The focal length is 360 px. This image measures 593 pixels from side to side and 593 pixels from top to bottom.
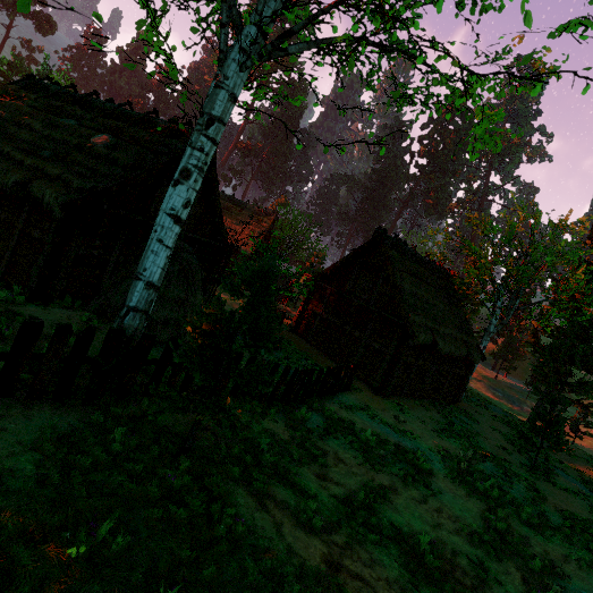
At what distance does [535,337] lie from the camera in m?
31.3

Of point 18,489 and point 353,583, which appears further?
point 353,583

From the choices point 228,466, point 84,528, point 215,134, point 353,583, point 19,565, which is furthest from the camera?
point 215,134

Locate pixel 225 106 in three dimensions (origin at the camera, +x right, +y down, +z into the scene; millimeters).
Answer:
(-1447, -3950, 7332)

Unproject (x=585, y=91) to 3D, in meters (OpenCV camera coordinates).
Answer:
(4.94, -3.50, 5.68)

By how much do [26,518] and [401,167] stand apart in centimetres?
7230

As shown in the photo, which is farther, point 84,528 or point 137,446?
point 137,446

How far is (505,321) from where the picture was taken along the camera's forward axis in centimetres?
2447

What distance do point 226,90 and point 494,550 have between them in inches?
471

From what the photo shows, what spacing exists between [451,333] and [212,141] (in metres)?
17.8

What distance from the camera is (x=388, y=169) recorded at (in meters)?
68.5

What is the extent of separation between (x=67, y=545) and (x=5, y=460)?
1518 millimetres

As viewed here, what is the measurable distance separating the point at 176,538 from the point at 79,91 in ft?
266

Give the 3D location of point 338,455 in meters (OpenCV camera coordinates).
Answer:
(1.22, 4.38, 10.37)

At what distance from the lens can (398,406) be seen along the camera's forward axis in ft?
56.7

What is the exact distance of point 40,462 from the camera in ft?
16.7

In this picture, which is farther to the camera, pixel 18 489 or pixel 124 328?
pixel 124 328

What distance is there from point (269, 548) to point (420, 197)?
254ft

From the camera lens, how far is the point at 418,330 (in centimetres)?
1790

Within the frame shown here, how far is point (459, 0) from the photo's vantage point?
250 inches

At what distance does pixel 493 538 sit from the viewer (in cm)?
931

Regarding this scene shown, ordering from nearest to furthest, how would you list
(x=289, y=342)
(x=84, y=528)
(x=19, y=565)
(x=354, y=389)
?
(x=19, y=565)
(x=84, y=528)
(x=354, y=389)
(x=289, y=342)

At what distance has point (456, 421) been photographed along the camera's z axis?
18.9 m
